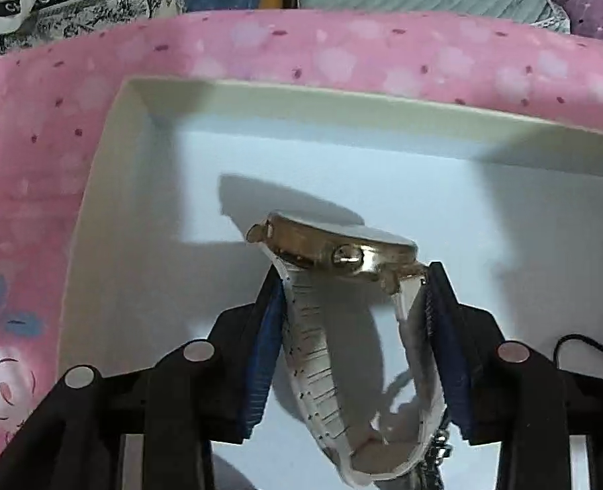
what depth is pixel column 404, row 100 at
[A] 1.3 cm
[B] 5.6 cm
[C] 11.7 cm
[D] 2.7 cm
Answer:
[C] 11.7 cm
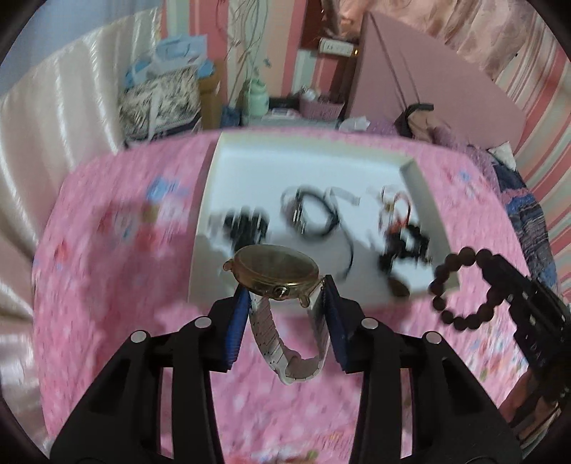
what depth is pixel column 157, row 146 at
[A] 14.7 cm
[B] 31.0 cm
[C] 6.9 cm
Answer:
[B] 31.0 cm
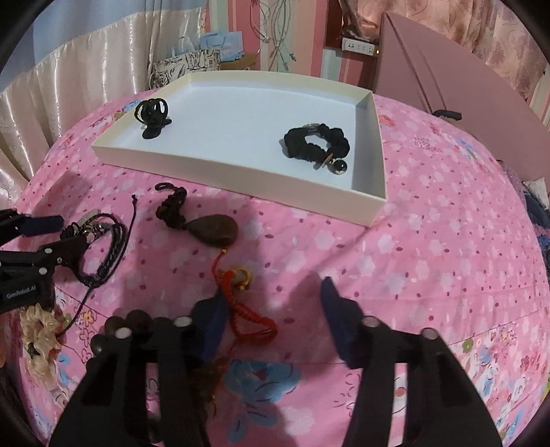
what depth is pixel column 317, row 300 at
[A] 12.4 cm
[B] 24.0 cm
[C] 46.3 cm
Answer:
[A] 12.4 cm
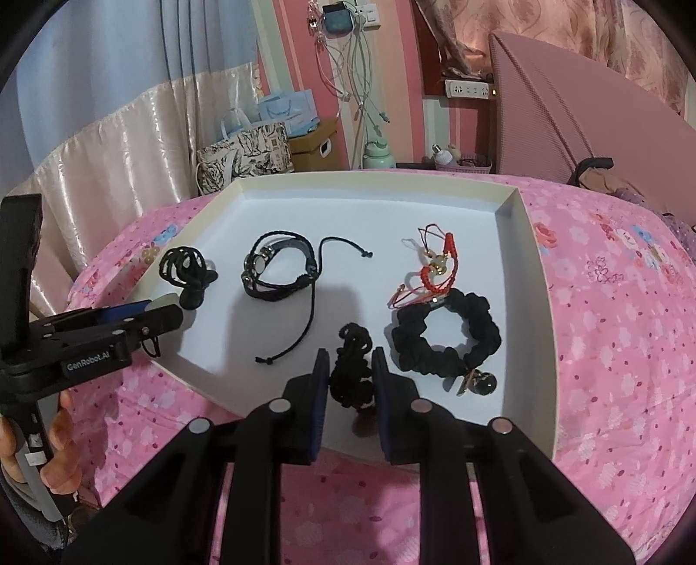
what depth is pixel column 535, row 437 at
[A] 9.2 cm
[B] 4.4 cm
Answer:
[A] 9.2 cm
